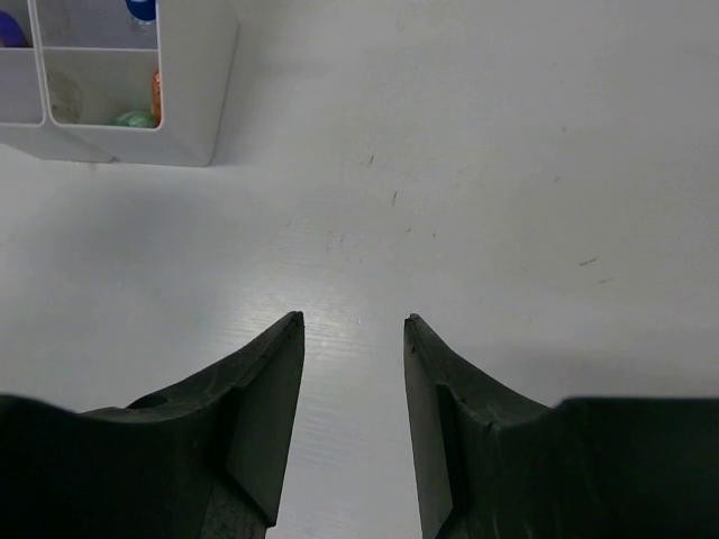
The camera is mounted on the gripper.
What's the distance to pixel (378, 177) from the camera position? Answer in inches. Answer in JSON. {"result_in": 13.7}
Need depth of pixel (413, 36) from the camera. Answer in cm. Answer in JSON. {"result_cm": 36.2}
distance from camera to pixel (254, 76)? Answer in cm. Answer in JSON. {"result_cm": 38.1}
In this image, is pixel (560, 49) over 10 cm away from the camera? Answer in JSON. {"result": true}
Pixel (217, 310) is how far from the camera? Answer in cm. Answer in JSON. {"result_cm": 35.0}
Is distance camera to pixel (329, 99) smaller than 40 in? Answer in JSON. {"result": true}
